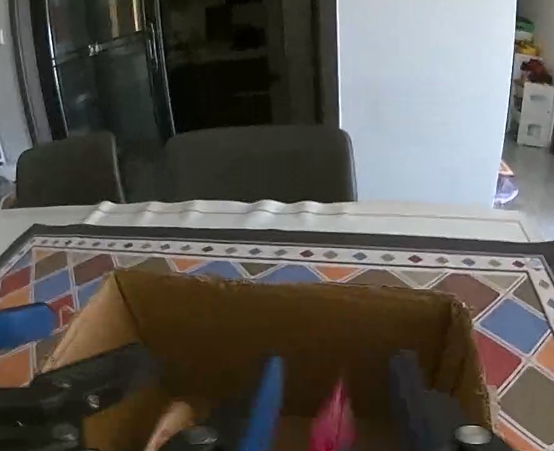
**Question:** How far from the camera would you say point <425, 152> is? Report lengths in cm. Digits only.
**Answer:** 128.8

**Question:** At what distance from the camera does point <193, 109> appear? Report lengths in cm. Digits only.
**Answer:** 341.7

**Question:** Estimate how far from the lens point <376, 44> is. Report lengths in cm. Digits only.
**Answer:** 113.9

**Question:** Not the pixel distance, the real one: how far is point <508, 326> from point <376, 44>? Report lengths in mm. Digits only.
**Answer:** 1060

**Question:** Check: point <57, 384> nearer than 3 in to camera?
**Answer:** No

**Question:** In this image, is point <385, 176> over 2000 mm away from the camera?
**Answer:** No

